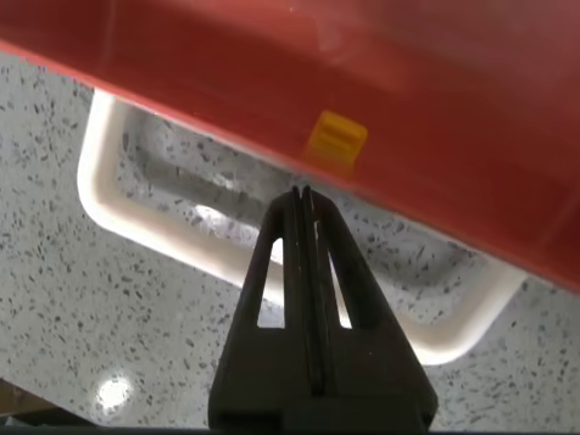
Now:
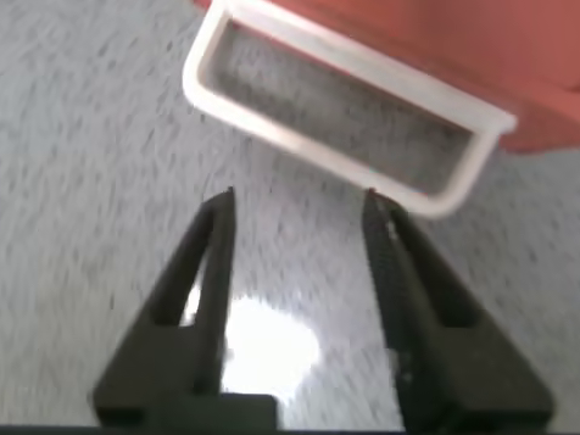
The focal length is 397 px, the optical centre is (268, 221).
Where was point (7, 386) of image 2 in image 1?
[0, 270]
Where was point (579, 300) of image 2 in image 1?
out of view
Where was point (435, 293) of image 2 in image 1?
on the gripper
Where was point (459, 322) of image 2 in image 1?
on the gripper
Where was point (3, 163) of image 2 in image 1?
out of view
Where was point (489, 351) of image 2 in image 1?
on the gripper
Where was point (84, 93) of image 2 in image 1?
out of view
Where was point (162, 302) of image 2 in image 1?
on the gripper
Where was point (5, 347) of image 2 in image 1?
out of view
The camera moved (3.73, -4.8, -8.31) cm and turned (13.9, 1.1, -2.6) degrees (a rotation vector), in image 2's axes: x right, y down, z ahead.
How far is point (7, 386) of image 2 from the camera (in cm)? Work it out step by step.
Match in image 1: (0, 270)
Lens distortion: small
Without the rotation = (0, 270) rotated by (-13.9, -1.1, 2.6) degrees = (-32, 361)
Disparity in x = -32 − 7 = -39 px
Pixels from centre = -32 − 268 = -300 px
Depth = (focal length × move right − pixels from centre × move ahead) / disparity = (397 × 3.73 − (-300) × (-8.31)) / (-39) = (1480.81 − 2493) / (-39) = -1012.19 / (-39) = 26.0 cm
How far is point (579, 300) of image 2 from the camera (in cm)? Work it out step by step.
Match in image 1: out of view, so can't triangulate
Estimated depth ≈ 22.2 cm
